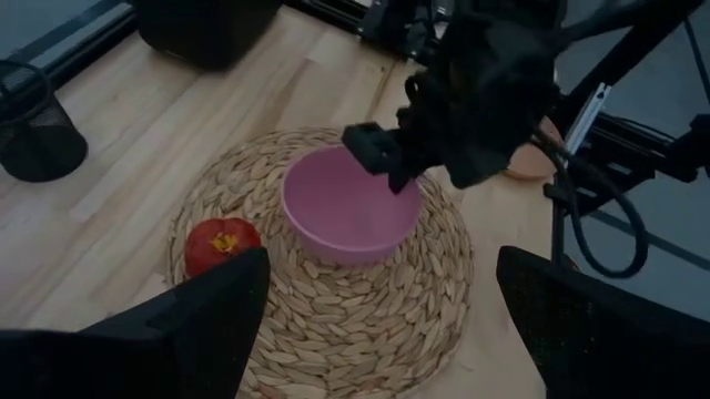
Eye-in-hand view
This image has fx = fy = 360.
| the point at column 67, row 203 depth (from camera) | 40cm. |
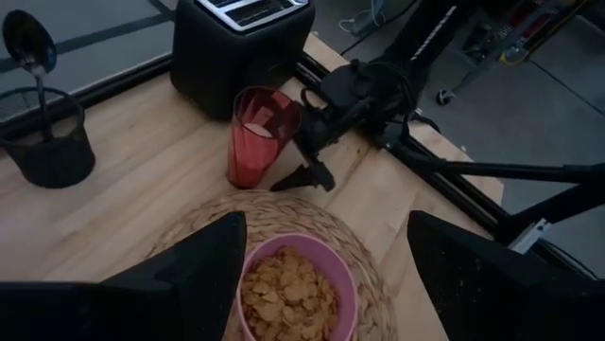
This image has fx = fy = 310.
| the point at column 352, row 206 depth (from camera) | 56cm. |
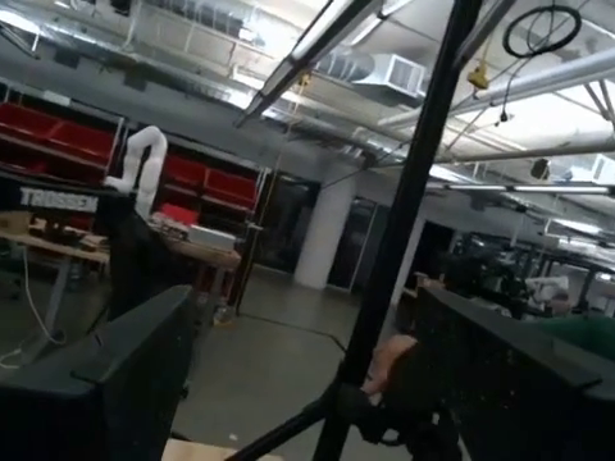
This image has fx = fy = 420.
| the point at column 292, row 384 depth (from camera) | 327cm. |
